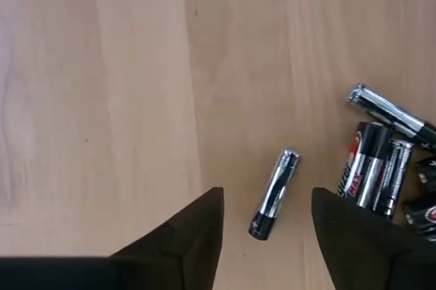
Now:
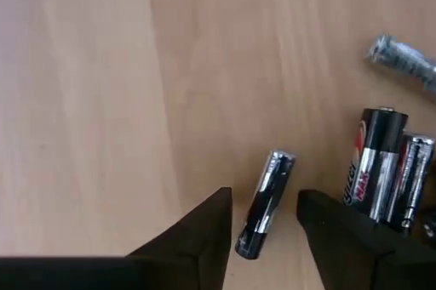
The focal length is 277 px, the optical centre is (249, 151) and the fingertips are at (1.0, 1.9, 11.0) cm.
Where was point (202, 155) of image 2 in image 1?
[226, 152]
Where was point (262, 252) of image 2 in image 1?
[271, 234]
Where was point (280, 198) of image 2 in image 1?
[288, 188]
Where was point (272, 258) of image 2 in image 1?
[279, 239]
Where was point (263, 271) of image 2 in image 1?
[271, 251]
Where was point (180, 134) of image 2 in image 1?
[206, 134]
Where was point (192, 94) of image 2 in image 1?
[218, 101]
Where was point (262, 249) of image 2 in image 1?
[271, 232]
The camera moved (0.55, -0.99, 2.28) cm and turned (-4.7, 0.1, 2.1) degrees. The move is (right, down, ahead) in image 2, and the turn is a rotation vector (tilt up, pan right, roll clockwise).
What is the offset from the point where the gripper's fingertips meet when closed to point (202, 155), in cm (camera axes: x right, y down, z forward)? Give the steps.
Same point in image 1: (226, 152)
Lens distortion: small
With the camera's turn undone = (226, 152) rotated by (4.7, -0.1, -2.1) degrees = (225, 130)
Shift in y = 130 - 155 = -25 px
Pixels from centre = 130 - 151 = -21 px
Depth = (focal length * move down - pixels from centre * move ahead) / shift = (277 * (-0.99) - (-21) * 2.28) / (-25) = (-274.23 - (-47.88)) / (-25) = -226.35 / (-25) = 9.1 cm
Right of the camera = (x - centre x) * depth / focal length = (202 - 249) * 9.1 / 277 = -1.5 cm
Down from the camera = (y - centre y) * depth / focal length = (155 - 151) * 9.1 / 277 = 0.1 cm
Offset = (right, down, depth) - fingertips = (-1.5, 0.1, 9.1) - (1.0, 1.9, 11.0) = (-2.5, -1.8, -1.9) cm
Is that point where the fingertips would close? no
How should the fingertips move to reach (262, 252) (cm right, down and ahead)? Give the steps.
Same point in image 1: (271, 234)
Lens distortion: small
With the camera's turn undone = (271, 234) rotated by (4.7, -0.1, -2.1) degrees = (273, 209)
Shift in y = 209 - 252 = -43 px
Pixels from centre = 209 - 151 = 58 px
Depth = (focal length * move down - pixels from centre * move ahead) / shift = (277 * (-0.99) - 58 * 2.28) / (-43) = (-274.23 - 132.24) / (-43) = -406.47 / (-43) = 9.5 cm
Right of the camera = (x - centre x) * depth / focal length = (262 - 249) * 9.5 / 277 = 0.4 cm
Down from the camera = (y - centre y) * depth / focal length = (252 - 151) * 9.5 / 277 = 3.5 cm
Offset = (right, down, depth) - fingertips = (0.4, 3.5, 9.5) - (1.0, 1.9, 11.0) = (-0.6, 1.6, -1.5) cm
Is that point where the fingertips would close? yes
